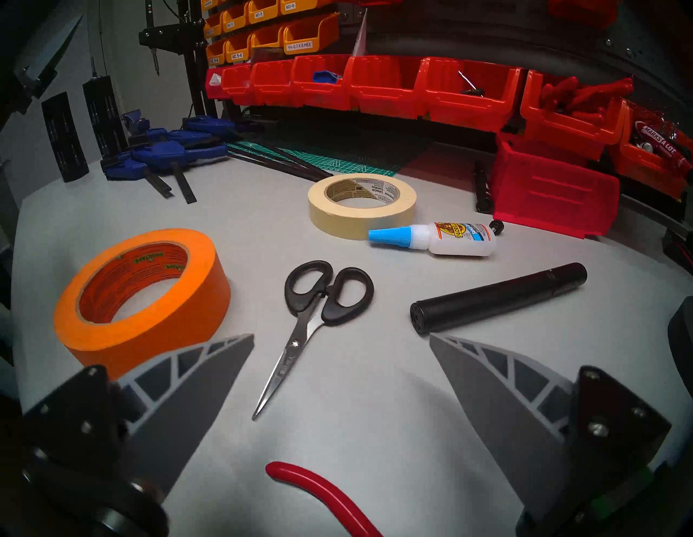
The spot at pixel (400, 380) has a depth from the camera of 6 in.
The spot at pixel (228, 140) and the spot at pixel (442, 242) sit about 21 in from each other.
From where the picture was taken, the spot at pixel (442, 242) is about 9 in away.
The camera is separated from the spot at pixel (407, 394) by 5 in.
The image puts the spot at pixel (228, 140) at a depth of 22 in.
